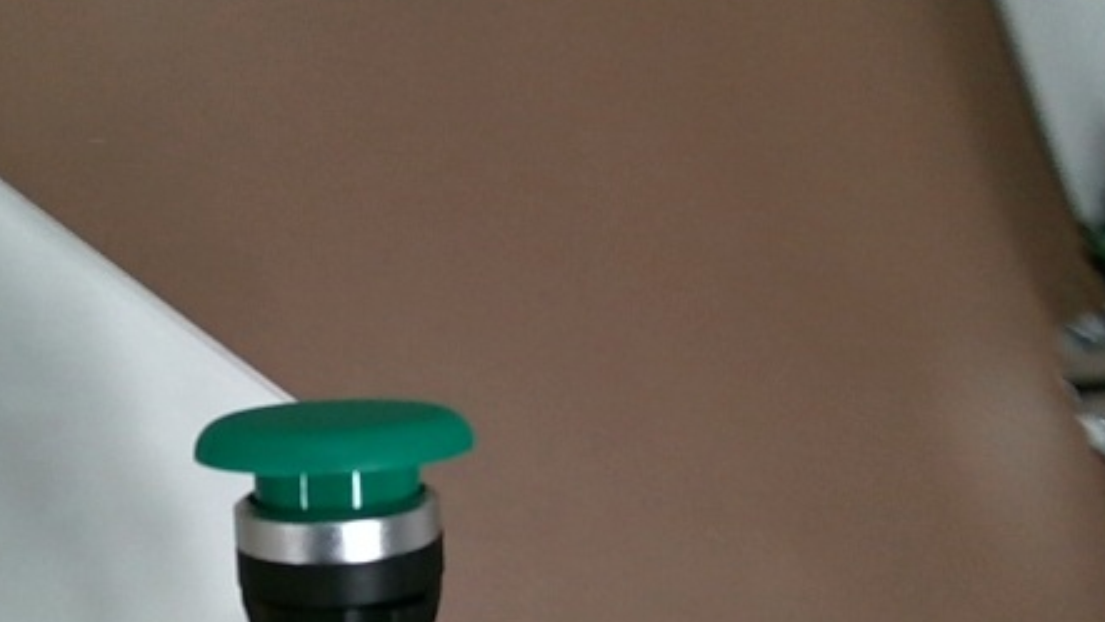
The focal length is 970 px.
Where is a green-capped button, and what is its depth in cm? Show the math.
Location: (348, 458)
Endpoints: (198, 460), (438, 460)
Span in pixels = 438 − 198 = 240 px
Real span ≈ 3.4 cm
Depth = focal length × real span / span in pixels = 970 × 3.4 / 240 = 13.7 cm
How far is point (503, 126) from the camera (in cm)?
49.0
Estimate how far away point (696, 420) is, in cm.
50.1
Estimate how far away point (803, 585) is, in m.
0.507
